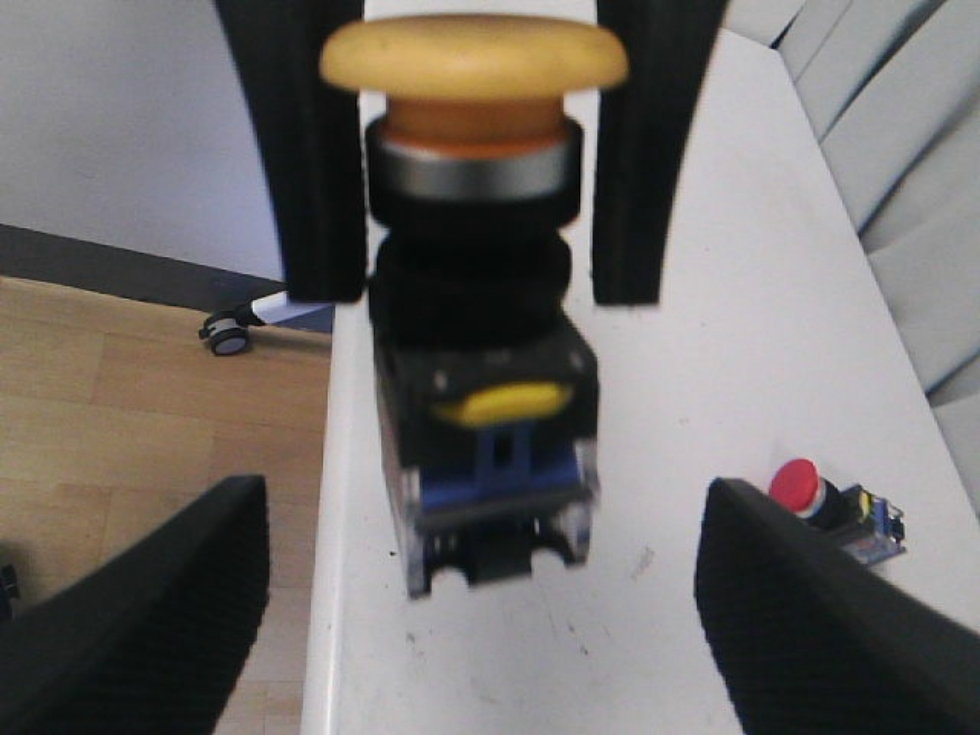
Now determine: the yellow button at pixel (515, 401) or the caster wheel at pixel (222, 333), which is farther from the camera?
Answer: Farther: the caster wheel
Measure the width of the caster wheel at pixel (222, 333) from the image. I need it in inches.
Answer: It measures about 2.9 inches.
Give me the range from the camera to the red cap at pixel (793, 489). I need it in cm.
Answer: About 45.6 centimeters.
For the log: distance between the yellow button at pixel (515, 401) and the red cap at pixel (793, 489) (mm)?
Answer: approx 409 millimeters
